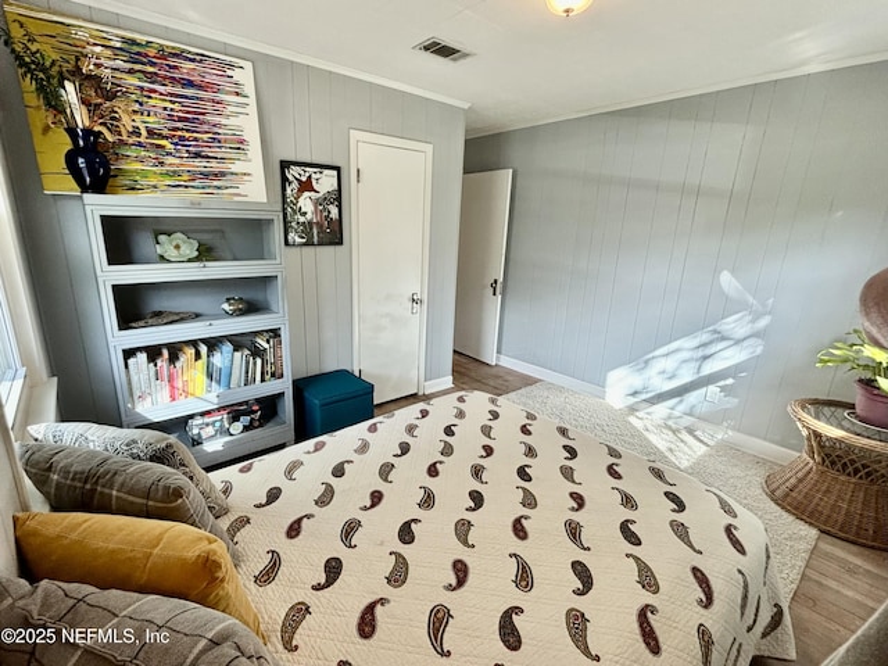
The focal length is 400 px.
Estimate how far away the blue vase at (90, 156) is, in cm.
185.2
